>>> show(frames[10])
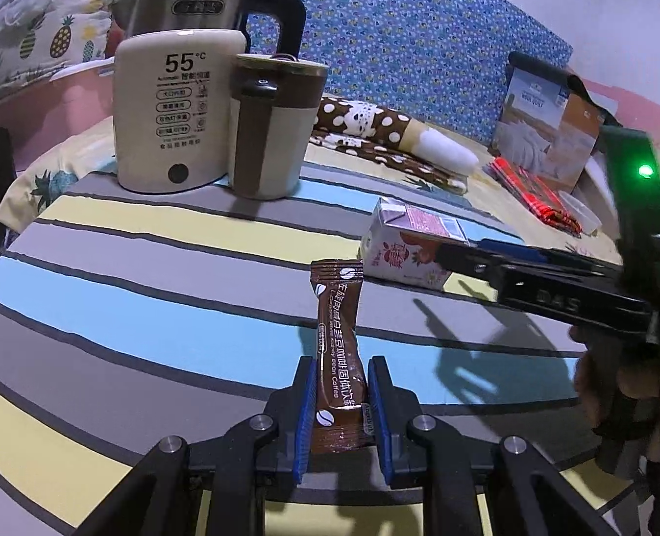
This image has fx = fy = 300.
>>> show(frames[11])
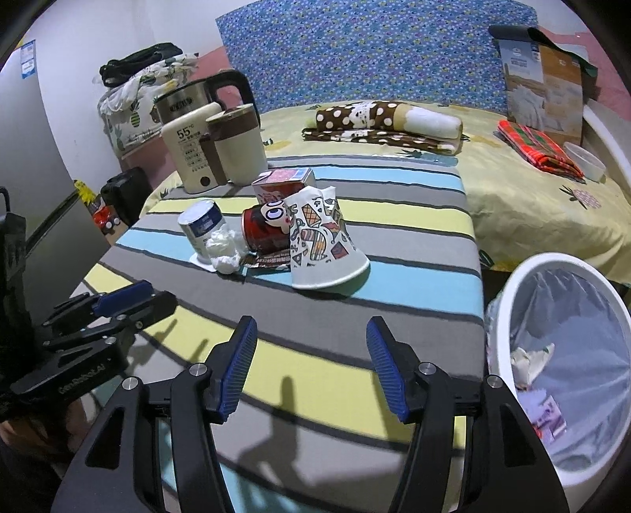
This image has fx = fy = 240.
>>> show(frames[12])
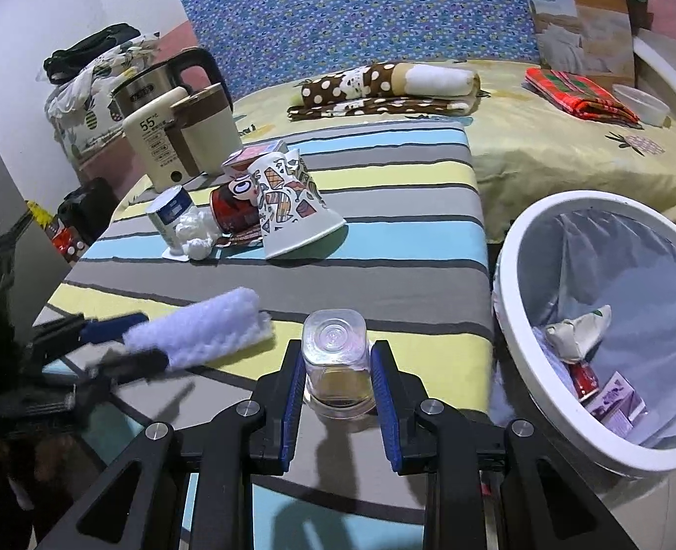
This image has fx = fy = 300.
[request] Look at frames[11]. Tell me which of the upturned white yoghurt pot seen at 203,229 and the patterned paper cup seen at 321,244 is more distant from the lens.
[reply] The upturned white yoghurt pot
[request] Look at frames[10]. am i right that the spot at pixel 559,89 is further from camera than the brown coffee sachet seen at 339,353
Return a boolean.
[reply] True
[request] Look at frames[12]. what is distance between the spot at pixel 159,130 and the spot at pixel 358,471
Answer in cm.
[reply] 50.5 cm
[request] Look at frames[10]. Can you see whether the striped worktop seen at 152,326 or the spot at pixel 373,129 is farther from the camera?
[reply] The spot at pixel 373,129
